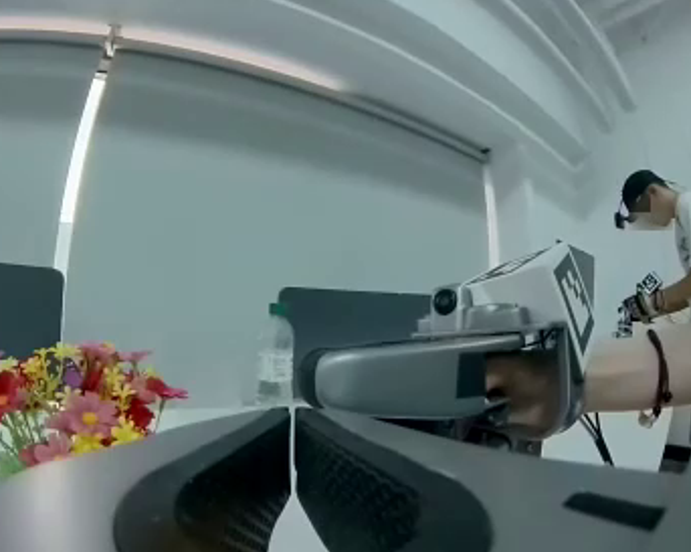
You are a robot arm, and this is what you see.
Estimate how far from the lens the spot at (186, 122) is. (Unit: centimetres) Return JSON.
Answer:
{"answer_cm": 75.6}
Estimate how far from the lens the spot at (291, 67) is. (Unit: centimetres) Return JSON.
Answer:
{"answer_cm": 92.6}
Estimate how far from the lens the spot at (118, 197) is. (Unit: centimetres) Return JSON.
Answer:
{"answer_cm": 65.5}
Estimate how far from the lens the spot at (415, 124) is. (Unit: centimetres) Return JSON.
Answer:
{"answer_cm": 125.0}
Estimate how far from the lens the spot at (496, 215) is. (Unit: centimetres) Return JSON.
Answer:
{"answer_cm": 152.5}
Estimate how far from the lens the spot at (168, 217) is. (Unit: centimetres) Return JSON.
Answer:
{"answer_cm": 72.7}
